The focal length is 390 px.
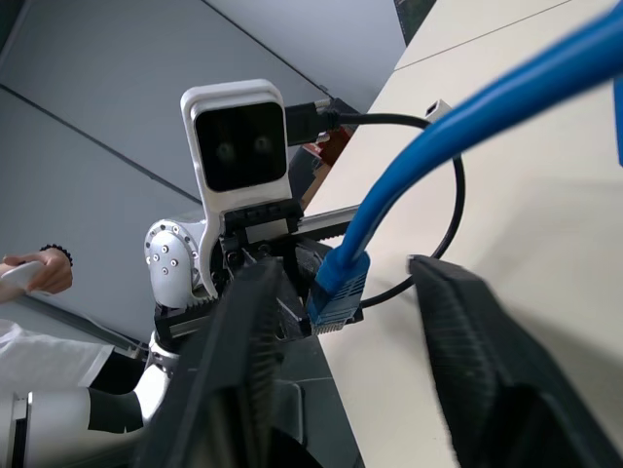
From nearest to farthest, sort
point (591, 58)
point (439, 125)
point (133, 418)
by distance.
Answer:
1. point (591, 58)
2. point (439, 125)
3. point (133, 418)

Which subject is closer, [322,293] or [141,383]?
[322,293]

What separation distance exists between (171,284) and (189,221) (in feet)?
0.164

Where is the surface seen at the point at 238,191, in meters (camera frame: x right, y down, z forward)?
(-0.033, -0.021, 0.188)

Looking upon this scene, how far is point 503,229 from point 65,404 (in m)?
0.365

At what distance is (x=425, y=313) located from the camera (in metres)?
0.085

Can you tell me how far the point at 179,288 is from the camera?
0.295m

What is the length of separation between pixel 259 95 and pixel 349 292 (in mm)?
101

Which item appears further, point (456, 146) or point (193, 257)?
point (193, 257)

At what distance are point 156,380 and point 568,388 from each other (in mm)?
332

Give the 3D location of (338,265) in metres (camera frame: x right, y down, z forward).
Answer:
(0.008, 0.008, 0.101)

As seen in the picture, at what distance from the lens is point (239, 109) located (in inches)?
6.59

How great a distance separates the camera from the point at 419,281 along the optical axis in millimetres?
90

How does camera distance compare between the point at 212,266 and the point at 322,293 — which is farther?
the point at 212,266

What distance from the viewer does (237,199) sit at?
0.191 metres

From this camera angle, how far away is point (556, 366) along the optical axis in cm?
6.1

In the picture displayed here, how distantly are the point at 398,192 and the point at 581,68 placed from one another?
34 mm

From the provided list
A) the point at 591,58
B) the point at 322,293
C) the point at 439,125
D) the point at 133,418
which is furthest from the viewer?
the point at 133,418

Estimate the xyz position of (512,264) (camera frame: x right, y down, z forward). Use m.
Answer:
(0.132, 0.019, 0.246)

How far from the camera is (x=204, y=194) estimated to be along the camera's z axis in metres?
0.188

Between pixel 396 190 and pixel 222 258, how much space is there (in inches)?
6.03

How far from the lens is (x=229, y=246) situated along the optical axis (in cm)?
18.5

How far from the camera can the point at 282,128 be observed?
0.178 metres
